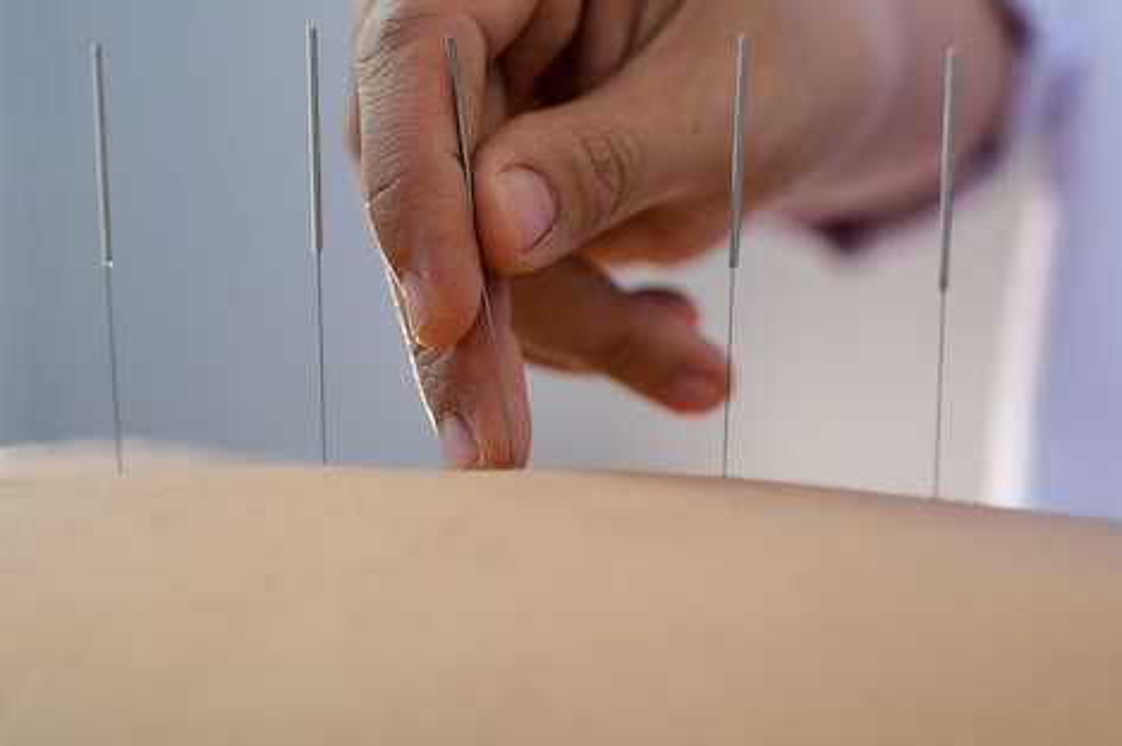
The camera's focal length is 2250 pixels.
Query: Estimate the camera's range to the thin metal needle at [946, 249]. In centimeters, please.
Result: 36.0 cm.
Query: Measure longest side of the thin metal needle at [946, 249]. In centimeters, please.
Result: 7.0 cm.
